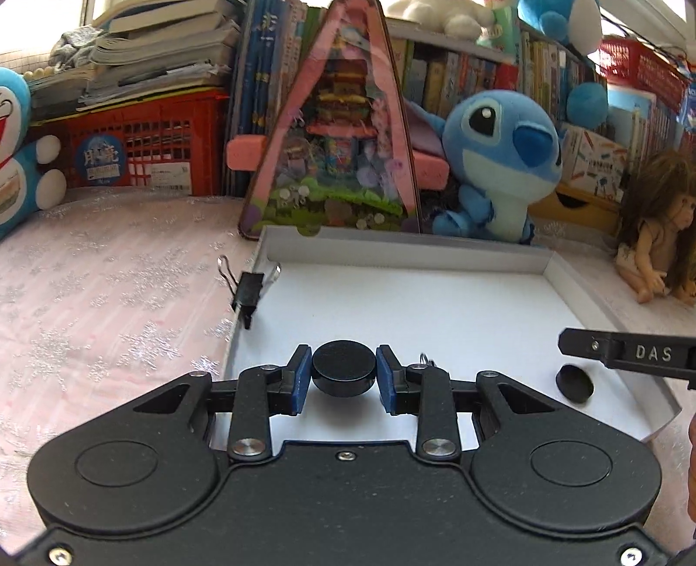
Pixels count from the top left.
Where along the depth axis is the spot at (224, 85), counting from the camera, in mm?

It's roughly 321 mm from the lens.

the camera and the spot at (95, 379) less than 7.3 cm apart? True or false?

False.

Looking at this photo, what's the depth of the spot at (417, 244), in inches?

Its depth is about 11.2 in.

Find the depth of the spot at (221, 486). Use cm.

It's 4.8 cm away.

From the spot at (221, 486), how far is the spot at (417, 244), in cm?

Roughly 26.2 cm in a straight line.

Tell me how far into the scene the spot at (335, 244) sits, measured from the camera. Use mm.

Close to 278 mm.

